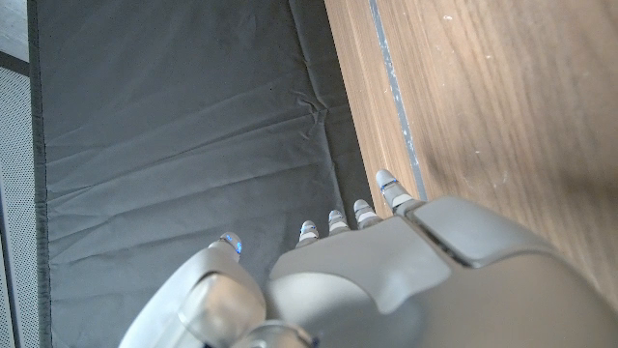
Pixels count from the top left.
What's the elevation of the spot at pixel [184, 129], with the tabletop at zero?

40.9 centimetres

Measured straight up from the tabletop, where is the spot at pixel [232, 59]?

25.5 centimetres

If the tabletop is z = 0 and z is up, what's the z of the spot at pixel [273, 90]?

17.0 centimetres

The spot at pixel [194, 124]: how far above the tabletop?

38.2 centimetres

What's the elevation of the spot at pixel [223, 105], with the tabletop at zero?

30.0 centimetres

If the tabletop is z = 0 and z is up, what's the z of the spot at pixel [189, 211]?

42.9 centimetres

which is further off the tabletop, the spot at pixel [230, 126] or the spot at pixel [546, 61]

the spot at pixel [230, 126]

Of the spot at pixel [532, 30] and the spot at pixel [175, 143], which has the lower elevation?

the spot at pixel [532, 30]

